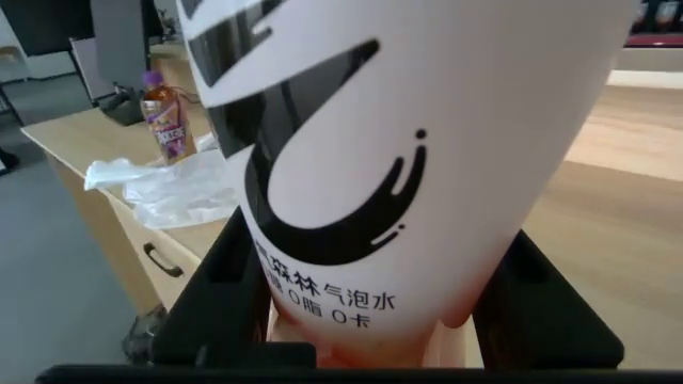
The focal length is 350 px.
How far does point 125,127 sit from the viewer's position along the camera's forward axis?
1122 mm

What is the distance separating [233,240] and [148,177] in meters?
0.500

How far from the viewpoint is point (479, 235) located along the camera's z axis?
0.206 ft

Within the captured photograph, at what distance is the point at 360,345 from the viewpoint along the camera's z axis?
81 millimetres

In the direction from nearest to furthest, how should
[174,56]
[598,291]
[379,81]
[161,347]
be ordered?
[379,81] < [161,347] < [598,291] < [174,56]

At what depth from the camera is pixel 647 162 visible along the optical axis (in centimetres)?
50.4

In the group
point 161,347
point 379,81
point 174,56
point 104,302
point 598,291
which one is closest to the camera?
point 379,81

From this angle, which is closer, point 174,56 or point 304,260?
point 304,260

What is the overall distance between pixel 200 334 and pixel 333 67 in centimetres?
5.6

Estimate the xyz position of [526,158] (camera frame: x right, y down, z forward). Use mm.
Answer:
(29, -5, 53)

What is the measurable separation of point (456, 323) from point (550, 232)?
43.5 centimetres

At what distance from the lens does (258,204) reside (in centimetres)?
6.5

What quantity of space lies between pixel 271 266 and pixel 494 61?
0.188 feet

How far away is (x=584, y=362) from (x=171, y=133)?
620 mm

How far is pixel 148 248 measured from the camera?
649 mm

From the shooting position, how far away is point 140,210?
0.574 m

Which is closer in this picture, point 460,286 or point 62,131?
point 460,286

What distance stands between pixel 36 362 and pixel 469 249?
206.3 centimetres

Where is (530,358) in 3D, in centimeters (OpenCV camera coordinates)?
(3.6, 3.1, 6.6)

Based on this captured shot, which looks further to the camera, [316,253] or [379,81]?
[316,253]

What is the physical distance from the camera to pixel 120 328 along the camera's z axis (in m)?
1.582

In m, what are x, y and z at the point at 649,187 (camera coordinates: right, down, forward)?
(0.445, -0.009, 0.494)

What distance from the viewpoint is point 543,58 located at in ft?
0.142
